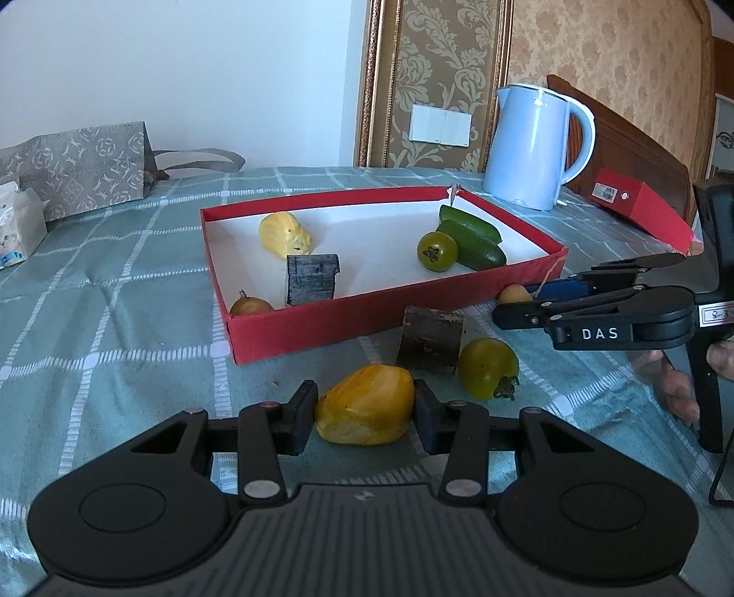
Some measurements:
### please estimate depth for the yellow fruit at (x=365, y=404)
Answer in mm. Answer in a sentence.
The distance between the lens and the yellow fruit at (x=365, y=404) is 130 mm.

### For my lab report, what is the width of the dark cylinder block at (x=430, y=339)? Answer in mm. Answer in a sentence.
The true width of the dark cylinder block at (x=430, y=339) is 32 mm.

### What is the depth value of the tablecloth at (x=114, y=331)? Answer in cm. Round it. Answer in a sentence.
The estimated depth of the tablecloth at (x=114, y=331) from the camera is 19 cm.

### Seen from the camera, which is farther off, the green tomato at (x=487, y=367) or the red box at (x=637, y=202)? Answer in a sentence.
When the green tomato at (x=487, y=367) and the red box at (x=637, y=202) are compared by camera distance, the farther is the red box.

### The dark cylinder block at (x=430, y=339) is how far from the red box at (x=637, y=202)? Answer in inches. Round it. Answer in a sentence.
The direct distance between the red box at (x=637, y=202) and the dark cylinder block at (x=430, y=339) works out to 29 in.

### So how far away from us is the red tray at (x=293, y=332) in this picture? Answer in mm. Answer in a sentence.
In this image, the depth of the red tray at (x=293, y=332) is roughly 186 mm.

